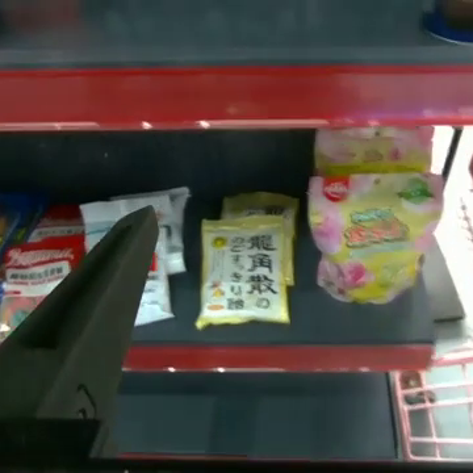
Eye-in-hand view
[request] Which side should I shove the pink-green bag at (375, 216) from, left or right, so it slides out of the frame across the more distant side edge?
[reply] right
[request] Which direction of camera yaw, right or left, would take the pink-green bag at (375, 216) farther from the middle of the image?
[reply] left
